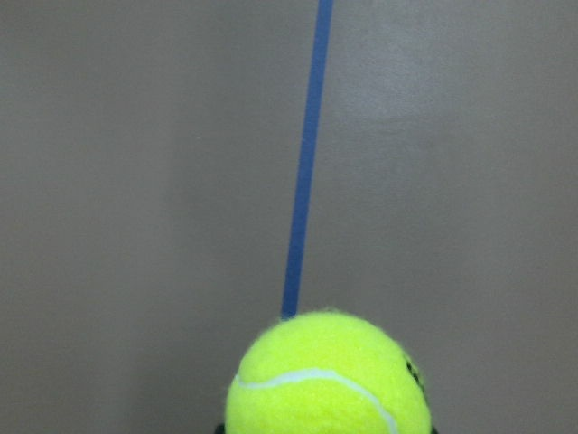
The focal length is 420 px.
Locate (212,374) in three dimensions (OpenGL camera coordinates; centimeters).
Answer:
(-5.0, -10.4, -27.1)

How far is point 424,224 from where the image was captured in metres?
0.276

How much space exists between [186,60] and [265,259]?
154 millimetres

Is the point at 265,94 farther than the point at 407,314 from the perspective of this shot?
Yes

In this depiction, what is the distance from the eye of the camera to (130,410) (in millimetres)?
271

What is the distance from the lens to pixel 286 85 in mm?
293

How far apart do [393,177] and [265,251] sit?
9.9 cm

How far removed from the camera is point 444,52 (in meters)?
0.290

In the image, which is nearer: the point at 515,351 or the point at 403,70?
the point at 515,351

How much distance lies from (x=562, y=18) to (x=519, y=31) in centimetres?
3.1

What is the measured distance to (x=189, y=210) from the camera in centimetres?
28.6

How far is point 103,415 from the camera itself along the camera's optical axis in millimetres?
272

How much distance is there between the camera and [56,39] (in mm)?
307

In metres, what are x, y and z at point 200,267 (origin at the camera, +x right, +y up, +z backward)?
(-0.059, -0.035, -0.280)

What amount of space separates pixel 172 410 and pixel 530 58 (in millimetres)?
338

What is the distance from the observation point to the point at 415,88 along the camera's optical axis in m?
0.288

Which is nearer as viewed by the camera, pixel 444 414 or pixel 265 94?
pixel 444 414

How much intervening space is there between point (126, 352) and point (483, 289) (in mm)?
237

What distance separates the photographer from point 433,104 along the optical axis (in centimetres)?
28.6

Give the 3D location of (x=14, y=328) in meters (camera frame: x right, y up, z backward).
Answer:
(-0.186, -0.077, -0.282)

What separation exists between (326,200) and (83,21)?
22.4cm
